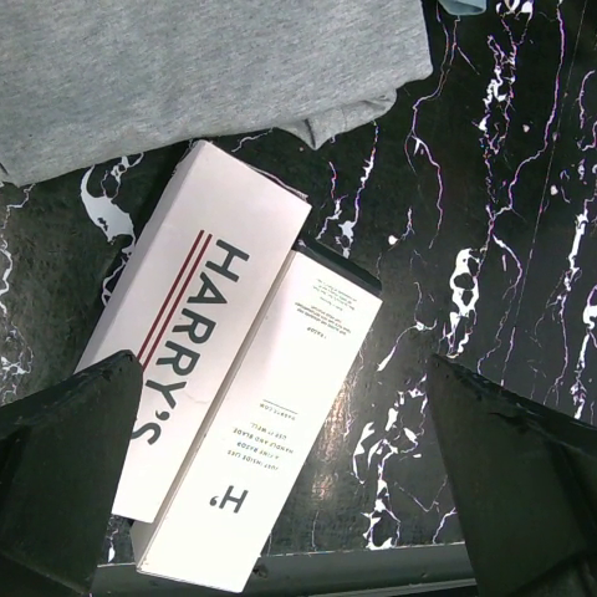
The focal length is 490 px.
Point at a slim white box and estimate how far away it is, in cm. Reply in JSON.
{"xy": [220, 233], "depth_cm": 21.2}
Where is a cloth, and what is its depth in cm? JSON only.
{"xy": [35, 90], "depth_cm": 18.4}
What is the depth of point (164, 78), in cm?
19.6
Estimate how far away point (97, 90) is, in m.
0.189
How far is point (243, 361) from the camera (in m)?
0.224
